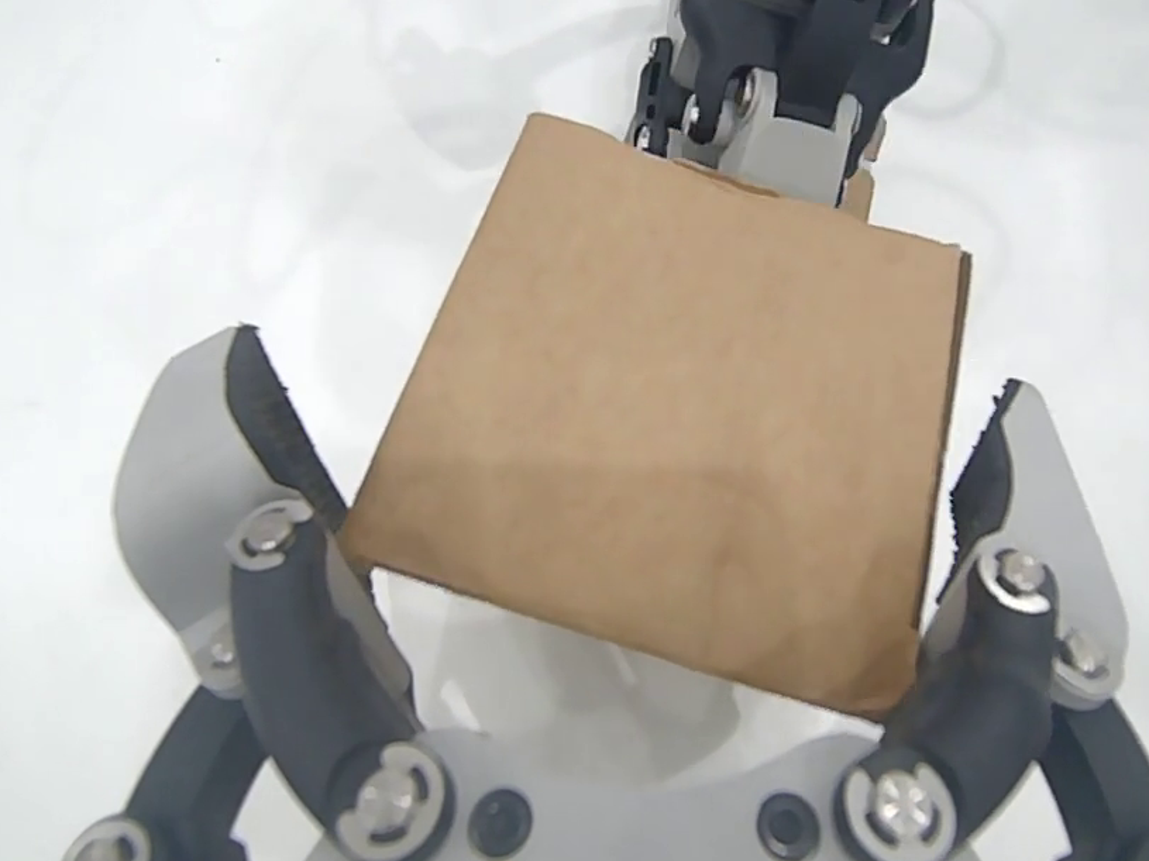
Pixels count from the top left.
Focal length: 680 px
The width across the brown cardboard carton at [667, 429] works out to 8.4 cm.
